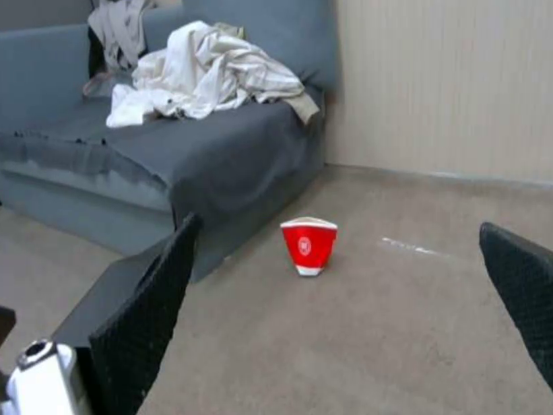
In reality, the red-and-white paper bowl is 126 millimetres wide.
